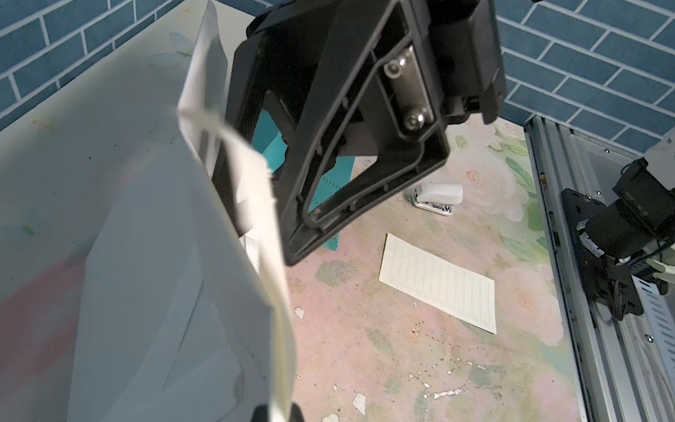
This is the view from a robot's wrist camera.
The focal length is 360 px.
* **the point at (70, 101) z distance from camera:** 0.411m
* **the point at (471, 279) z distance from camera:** 0.469m
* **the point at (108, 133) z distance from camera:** 0.403m
